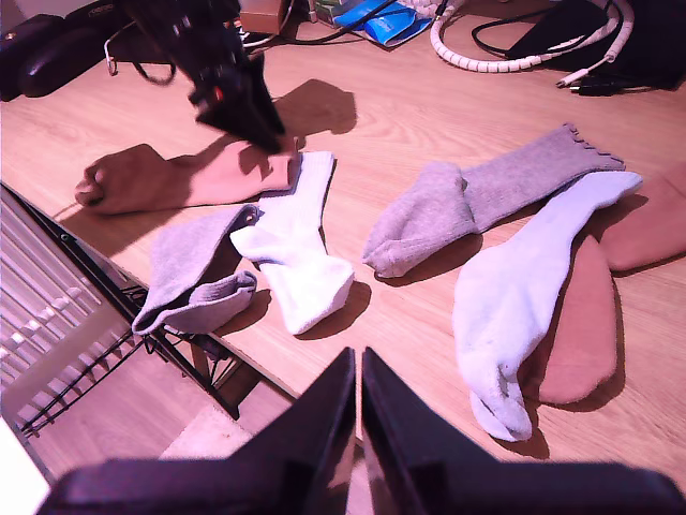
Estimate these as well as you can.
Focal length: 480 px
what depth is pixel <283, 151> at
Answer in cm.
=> Around 51.5 cm
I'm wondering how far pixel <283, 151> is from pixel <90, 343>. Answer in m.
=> Around 1.160 m
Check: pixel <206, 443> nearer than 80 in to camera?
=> Yes
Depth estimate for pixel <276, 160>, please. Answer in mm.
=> Around 499 mm
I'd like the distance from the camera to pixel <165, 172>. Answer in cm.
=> Around 54.0 cm
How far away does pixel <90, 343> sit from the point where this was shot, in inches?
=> Around 54.8 in
